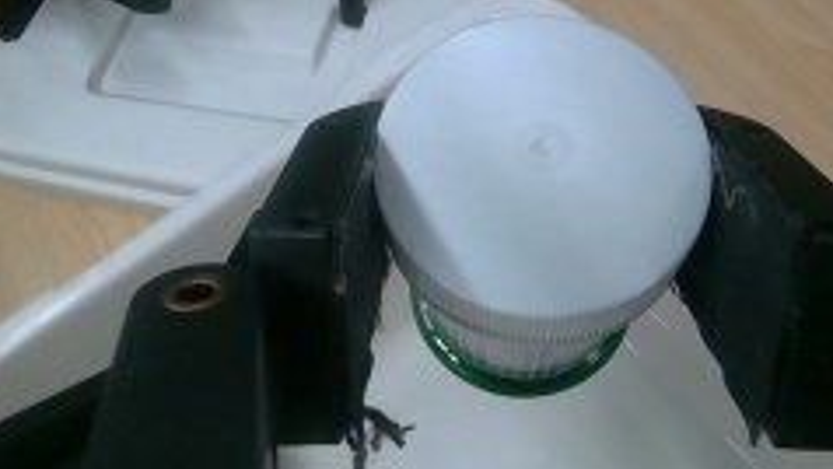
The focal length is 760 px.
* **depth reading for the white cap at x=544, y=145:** 9.0 centimeters
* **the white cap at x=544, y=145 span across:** 4.1 centimeters
